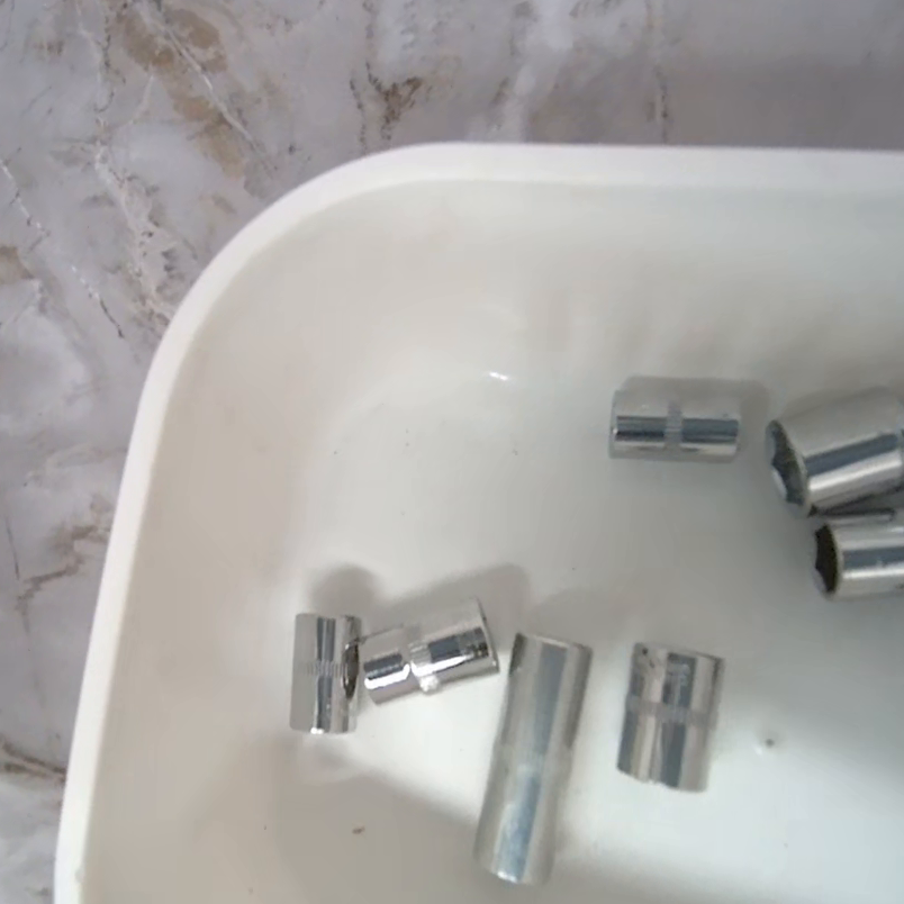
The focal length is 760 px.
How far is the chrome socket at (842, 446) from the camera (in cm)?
14.2
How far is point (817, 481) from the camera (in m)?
0.149
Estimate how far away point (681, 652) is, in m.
0.155
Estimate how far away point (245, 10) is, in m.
0.210
